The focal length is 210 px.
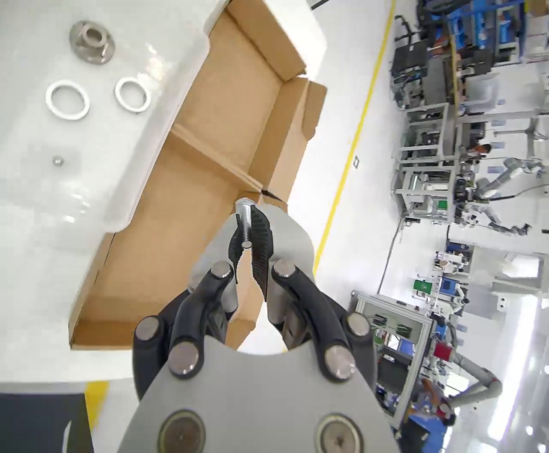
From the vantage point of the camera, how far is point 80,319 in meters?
0.30

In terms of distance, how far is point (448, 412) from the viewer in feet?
6.64

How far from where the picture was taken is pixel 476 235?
18.027 feet

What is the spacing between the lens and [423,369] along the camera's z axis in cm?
234.8

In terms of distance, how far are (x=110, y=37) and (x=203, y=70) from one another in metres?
0.15

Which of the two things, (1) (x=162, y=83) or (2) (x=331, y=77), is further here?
(2) (x=331, y=77)

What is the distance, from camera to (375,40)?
238.4 centimetres

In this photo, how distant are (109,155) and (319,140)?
1.83 metres

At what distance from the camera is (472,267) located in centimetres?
551.1

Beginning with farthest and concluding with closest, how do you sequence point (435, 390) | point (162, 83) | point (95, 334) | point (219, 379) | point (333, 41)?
point (435, 390)
point (333, 41)
point (162, 83)
point (95, 334)
point (219, 379)

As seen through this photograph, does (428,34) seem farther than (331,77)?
Yes

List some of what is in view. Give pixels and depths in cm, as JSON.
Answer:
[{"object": "bolt", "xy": [244, 218], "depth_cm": 12.5}]

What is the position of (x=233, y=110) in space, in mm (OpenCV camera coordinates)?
(-64, -231, 436)

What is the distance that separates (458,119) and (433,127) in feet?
1.28

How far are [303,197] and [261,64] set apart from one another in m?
1.37

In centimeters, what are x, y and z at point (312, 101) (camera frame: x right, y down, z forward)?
(13.3, -32.5, 55.9)

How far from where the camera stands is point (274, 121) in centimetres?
49.5

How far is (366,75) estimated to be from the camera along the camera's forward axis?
91.25 inches
